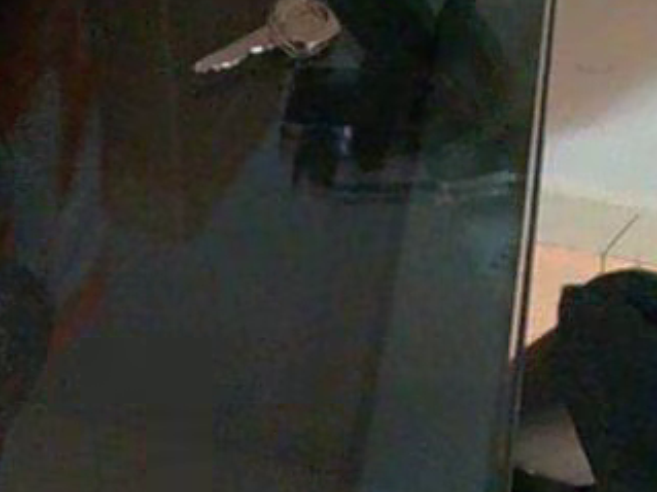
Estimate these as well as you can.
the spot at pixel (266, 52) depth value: 31.3 centimetres
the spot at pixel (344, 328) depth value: 27.2 centimetres
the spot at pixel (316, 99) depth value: 30.8 centimetres
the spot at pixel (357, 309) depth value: 27.5 centimetres
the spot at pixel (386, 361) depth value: 26.9 centimetres
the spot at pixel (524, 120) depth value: 31.9 centimetres
